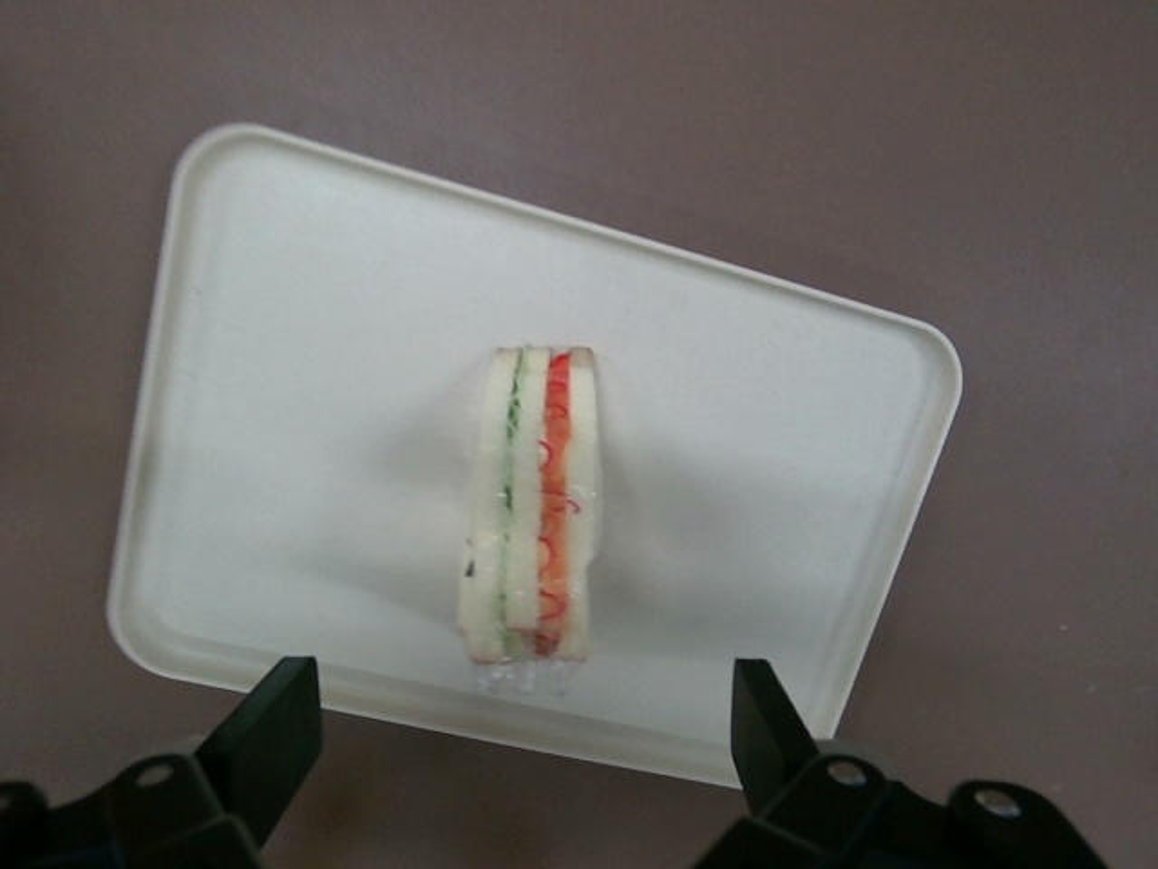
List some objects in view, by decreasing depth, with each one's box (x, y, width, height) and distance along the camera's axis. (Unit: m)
- white tray: [109, 125, 852, 659], 0.327 m
- wrapped sandwich: [458, 348, 143, 342], 0.274 m

